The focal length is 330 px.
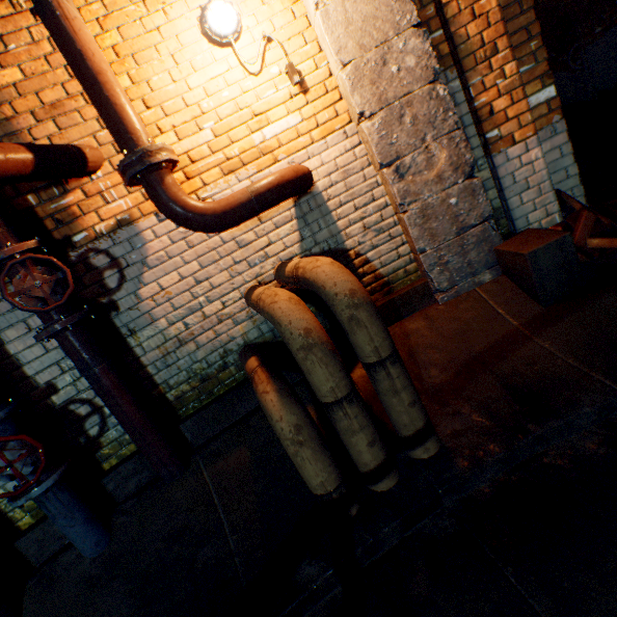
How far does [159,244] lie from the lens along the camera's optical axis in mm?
2581

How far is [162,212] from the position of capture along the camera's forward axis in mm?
2235

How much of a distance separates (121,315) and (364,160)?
232 cm

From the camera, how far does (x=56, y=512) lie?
208 cm

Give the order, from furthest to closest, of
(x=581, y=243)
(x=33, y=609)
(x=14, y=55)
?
(x=581, y=243), (x=14, y=55), (x=33, y=609)

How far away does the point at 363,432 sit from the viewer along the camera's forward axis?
5.96 feet

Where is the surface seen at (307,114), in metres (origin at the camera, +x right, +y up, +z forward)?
(-0.01, 1.55, 2.68)

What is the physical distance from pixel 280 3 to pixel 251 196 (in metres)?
1.51

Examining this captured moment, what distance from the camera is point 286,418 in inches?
69.9

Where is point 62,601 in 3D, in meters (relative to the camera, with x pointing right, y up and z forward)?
(-1.54, -1.83, 2.02)

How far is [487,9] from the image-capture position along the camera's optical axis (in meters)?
2.46

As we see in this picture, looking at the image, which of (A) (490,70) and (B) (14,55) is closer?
(B) (14,55)

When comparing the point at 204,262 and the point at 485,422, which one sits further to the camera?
the point at 204,262

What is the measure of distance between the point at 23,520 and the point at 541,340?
12.7ft

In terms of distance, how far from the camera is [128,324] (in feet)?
8.37

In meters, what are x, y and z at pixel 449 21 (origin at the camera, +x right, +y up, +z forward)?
(1.03, 2.10, 2.48)

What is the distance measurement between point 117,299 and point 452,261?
273 centimetres

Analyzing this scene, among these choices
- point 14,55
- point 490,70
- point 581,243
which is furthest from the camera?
point 581,243

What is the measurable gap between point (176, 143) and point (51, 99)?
83 cm

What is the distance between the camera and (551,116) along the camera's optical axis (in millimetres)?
2771

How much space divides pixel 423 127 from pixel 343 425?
2278mm

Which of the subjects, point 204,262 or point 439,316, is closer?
point 204,262

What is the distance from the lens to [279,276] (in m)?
2.65
